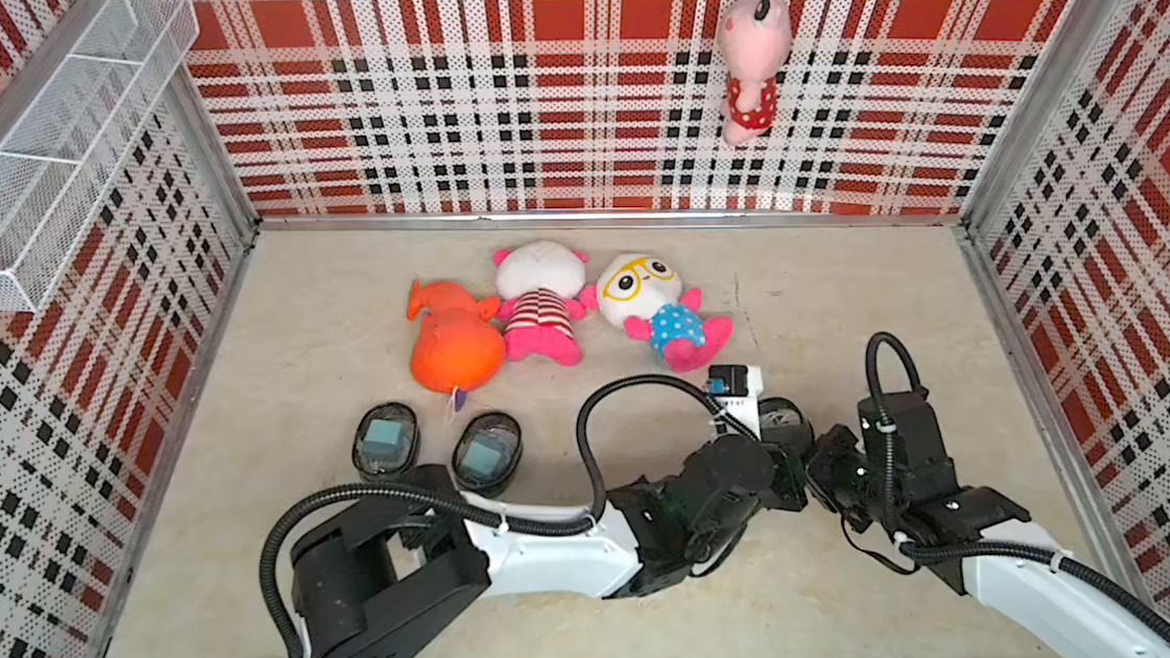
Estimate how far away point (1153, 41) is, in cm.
89.7
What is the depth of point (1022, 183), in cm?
116.2
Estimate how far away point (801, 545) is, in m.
0.900
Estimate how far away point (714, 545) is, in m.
0.669
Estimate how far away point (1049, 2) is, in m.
0.991
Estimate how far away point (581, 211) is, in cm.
128.2
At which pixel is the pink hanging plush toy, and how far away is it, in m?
(753, 34), 0.919 m
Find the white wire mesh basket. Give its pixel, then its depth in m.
(96, 97), 0.838 m
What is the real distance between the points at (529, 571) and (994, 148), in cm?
101.1
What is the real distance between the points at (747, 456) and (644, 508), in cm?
10.2
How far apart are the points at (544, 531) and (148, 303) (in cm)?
73.4
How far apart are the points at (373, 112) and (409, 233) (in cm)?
21.2
